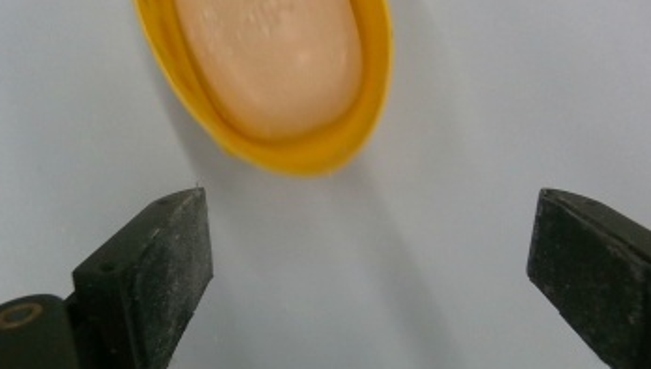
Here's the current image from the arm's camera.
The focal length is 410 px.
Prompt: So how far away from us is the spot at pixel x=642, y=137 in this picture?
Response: 17.8 cm.

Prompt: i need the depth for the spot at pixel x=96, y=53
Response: 17.9 cm.

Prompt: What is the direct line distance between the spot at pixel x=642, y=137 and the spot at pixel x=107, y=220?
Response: 23.5 cm.

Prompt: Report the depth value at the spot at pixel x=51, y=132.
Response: 17.3 cm.

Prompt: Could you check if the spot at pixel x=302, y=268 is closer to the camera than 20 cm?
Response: Yes.

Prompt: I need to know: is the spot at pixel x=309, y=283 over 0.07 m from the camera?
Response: Yes.

